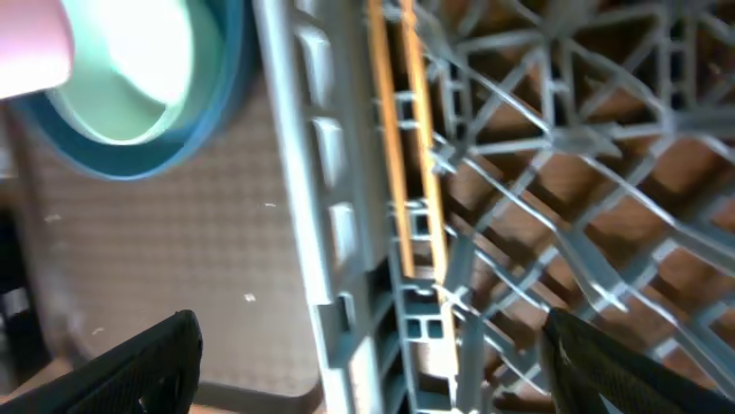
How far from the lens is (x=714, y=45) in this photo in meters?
0.17

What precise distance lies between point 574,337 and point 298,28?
0.14 m

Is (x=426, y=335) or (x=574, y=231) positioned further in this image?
(x=426, y=335)

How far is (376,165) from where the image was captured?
0.21 meters

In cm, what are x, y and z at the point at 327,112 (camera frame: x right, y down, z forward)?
(-1.6, -4.2, 16.7)

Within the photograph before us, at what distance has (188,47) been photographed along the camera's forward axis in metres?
0.21

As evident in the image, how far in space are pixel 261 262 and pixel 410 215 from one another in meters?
0.13

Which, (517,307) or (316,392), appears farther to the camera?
(316,392)

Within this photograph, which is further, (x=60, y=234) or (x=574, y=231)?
(x=60, y=234)

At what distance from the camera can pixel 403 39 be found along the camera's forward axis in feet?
0.70

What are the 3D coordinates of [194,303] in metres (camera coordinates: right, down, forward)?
(-0.142, 0.082, 0.310)

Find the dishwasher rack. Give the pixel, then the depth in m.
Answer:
(293, 161), 0.147 m

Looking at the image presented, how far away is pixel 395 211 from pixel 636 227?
12.7cm

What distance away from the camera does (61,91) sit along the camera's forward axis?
24.3 cm

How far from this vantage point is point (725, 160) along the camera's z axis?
0.18 metres

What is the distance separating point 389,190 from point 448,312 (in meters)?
0.08

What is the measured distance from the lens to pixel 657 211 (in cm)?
18.4

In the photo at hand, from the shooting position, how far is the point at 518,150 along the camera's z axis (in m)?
0.20
